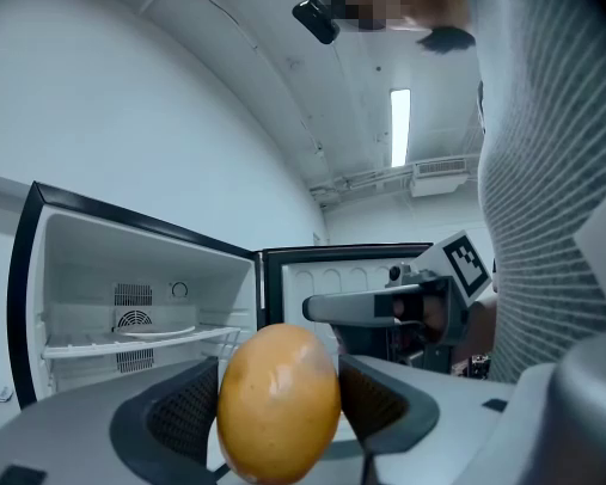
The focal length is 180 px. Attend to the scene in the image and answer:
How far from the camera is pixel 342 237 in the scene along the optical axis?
4.567m

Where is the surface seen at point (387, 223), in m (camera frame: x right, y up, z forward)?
(2.082, 0.480, 4.331)

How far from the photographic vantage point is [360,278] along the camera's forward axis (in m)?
0.401

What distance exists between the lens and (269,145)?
244.9 cm

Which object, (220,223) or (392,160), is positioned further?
(392,160)

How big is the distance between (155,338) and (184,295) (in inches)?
9.44

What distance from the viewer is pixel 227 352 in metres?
0.365

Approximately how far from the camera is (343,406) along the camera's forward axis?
3.48 inches

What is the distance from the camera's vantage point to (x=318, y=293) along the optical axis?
1.277 feet

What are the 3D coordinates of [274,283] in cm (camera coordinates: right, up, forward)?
(-6.1, -8.9, 37.7)

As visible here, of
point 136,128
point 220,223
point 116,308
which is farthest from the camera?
point 220,223

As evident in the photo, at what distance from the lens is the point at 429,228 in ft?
13.125

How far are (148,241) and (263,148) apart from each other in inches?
94.59

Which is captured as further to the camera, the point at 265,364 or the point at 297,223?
the point at 297,223

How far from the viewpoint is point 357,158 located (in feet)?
11.305

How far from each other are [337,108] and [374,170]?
1.754 metres

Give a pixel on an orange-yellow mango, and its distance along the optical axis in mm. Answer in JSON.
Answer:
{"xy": [279, 405], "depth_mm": 67}

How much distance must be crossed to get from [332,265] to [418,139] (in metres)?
3.908
